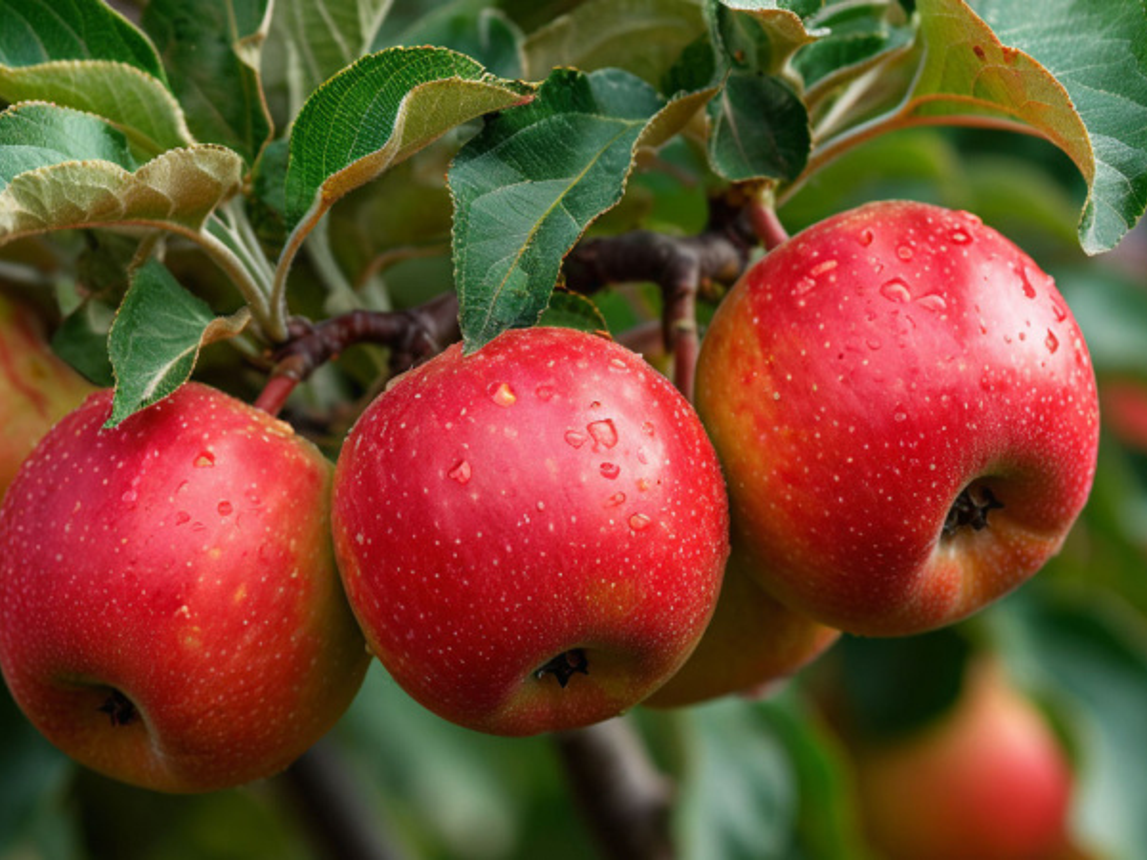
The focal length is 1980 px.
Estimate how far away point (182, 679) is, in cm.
35.9
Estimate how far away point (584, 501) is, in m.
0.346
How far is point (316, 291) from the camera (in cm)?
44.1
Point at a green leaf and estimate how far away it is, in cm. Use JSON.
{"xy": [62, 184], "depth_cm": 34.0}
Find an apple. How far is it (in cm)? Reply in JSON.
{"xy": [899, 417], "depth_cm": 35.5}
